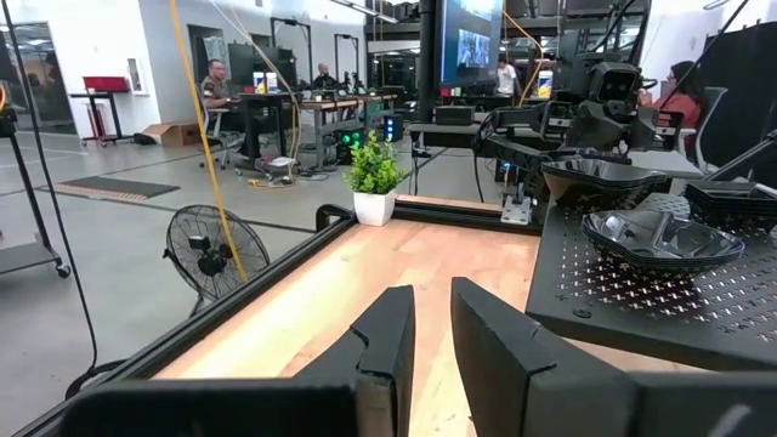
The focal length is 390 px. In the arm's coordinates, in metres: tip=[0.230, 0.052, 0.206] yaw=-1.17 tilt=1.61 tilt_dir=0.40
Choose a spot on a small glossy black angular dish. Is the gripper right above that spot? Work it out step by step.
Small glossy black angular dish: at (591, 183)
Going straight down, the gripper lands: below the image
Offset right in the image ≈ 0.180 m
Offset up in the image ≈ 0.267 m
Image right, in the arm's axes = (cos(yaw), sin(yaw)) = (cos(-1.17), sin(-1.17)) = (0.390, -0.921)
Image up, in the arm's axes = (-sin(yaw), cos(yaw)) = (0.921, 0.390)
Move = offset right · image right + offset up · image up = 0.180 · (0.390, -0.921) + 0.267 · (0.921, 0.390) = (0.316, -0.062) m
Goal = tip + move = (0.230, 0.052) + (0.316, -0.062) = (0.546, -0.010) m
Distance to move = √(0.316² + (-0.062)²) = 0.322 m
Lined up (within 0.02 m)? 0.322 ≥ 0.02, so no
